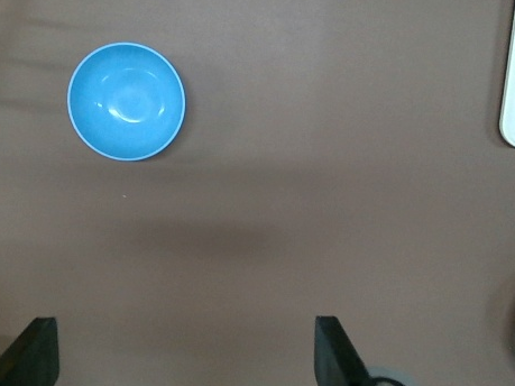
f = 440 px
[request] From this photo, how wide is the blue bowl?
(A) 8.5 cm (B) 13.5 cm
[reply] B
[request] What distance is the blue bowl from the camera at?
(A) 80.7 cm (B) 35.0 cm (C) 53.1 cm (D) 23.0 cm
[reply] C
